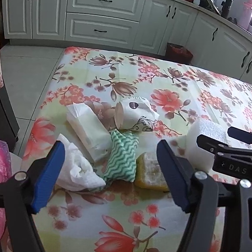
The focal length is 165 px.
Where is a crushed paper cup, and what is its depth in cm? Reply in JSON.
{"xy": [136, 113], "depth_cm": 24.2}
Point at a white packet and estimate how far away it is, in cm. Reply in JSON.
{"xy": [87, 132], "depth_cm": 23.1}
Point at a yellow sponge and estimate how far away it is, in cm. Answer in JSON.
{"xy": [150, 173], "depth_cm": 19.3}
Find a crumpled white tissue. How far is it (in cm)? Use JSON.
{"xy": [80, 167], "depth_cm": 17.8}
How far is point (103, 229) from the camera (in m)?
0.157
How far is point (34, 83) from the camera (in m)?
1.232
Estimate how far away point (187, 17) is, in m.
1.441
